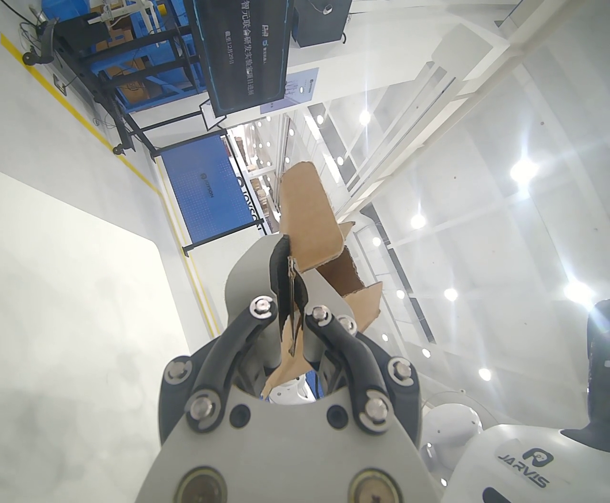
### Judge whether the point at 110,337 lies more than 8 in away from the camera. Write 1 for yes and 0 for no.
1

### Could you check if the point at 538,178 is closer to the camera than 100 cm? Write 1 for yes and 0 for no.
0

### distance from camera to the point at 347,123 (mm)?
approximately 4835 mm

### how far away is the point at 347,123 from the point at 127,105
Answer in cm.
approximately 407.7 cm

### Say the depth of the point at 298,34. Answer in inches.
approximately 100.2 in

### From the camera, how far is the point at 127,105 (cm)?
approximately 232.7 cm

